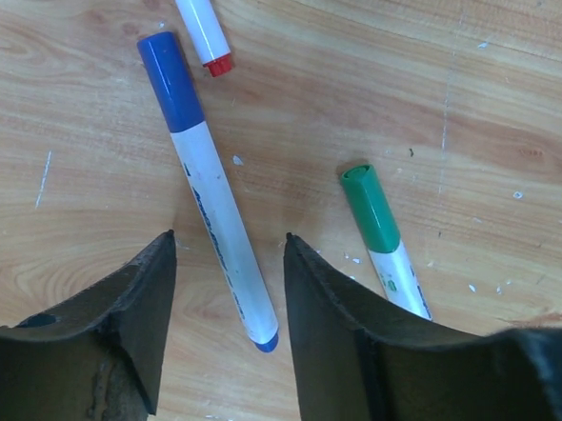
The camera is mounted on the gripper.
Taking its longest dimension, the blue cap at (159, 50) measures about 0.03 m.
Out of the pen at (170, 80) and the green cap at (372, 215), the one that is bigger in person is the pen.
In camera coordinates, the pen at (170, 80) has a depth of 0.13 m.
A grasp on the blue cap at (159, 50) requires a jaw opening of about 0.01 m.
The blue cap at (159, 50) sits 0.13 m from the camera.
